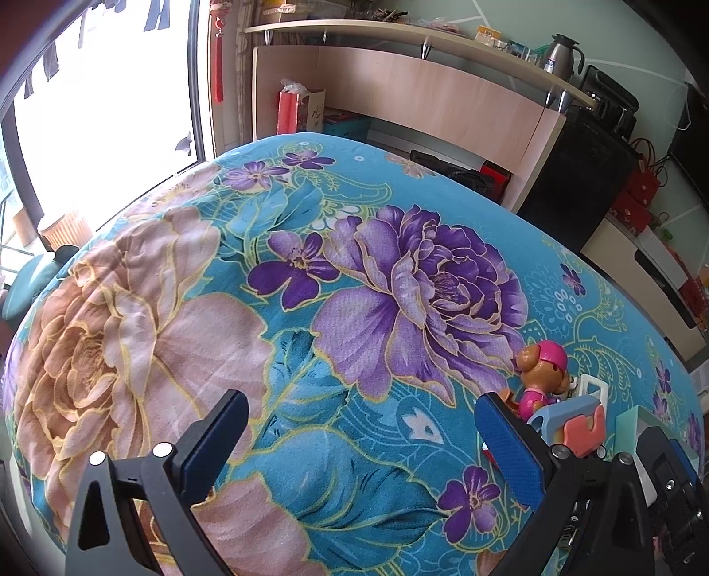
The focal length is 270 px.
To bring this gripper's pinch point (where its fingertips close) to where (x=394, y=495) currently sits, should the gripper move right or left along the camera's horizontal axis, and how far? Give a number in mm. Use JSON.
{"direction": "right", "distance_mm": 19}

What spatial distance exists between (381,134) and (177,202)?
1546 millimetres

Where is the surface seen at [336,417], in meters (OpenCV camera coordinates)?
(-0.013, 0.059, 0.145)

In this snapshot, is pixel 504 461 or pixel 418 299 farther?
pixel 418 299

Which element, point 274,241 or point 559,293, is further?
point 559,293

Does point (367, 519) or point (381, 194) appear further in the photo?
point (381, 194)

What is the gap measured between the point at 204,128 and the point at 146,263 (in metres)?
1.348

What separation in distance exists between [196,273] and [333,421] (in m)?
0.145

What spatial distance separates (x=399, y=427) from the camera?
0.147 meters

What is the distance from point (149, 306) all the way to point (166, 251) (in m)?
0.052

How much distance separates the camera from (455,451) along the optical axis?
14.2cm

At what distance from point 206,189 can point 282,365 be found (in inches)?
8.51

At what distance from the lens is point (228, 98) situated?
34.68 inches

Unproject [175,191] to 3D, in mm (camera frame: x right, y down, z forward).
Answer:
(-206, -136, 231)

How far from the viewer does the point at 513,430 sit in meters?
0.078

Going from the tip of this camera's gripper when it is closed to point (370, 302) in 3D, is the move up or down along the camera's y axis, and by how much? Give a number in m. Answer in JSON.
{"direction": "up", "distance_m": 0.042}

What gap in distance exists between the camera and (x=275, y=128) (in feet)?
3.573

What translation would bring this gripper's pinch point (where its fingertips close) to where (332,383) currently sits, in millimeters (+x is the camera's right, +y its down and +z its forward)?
(-16, 7, 26)

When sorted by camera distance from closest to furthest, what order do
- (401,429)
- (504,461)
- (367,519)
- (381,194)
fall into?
(504,461) < (367,519) < (401,429) < (381,194)

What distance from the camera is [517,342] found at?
197 millimetres

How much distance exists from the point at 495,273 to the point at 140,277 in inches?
12.49

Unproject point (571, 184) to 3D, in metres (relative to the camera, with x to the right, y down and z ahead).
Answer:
(0.881, -0.535, 0.782)

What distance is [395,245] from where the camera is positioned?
23.5 centimetres

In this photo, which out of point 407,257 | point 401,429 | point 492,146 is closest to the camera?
point 401,429

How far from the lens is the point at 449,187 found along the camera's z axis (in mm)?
323

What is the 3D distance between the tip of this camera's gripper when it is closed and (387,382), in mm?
38

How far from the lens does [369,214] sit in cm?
25.5
